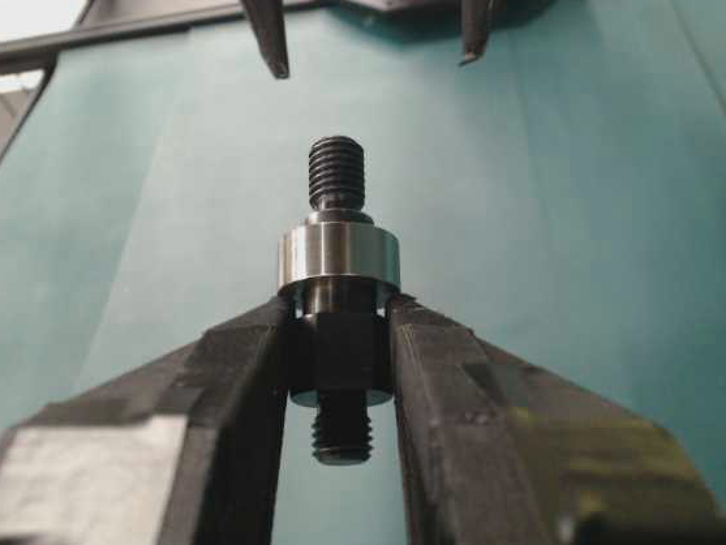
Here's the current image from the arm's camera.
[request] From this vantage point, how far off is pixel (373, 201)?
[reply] 18.1 inches
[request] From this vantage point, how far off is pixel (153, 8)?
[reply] 27.6 inches
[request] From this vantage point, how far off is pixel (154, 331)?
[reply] 16.4 inches
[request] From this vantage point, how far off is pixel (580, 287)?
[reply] 15.3 inches
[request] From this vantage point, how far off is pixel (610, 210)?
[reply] 16.7 inches
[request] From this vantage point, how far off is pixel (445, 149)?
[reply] 19.0 inches
